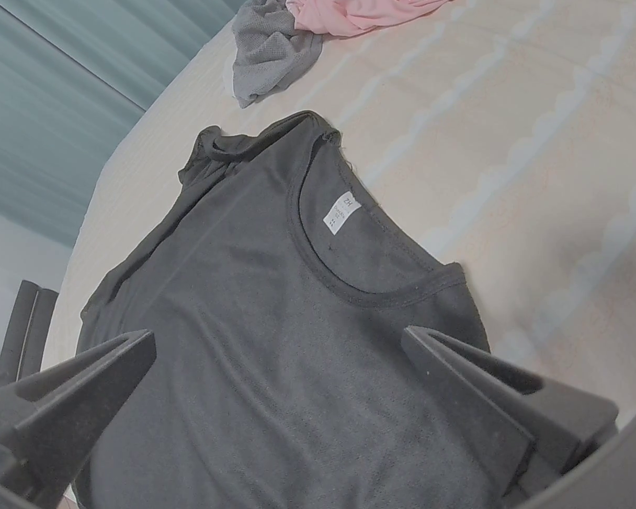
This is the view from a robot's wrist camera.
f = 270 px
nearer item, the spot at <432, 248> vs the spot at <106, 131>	the spot at <432, 248>
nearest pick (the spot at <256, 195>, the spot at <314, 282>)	the spot at <314, 282>
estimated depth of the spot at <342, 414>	15.8 cm
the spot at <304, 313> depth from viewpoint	19.7 cm
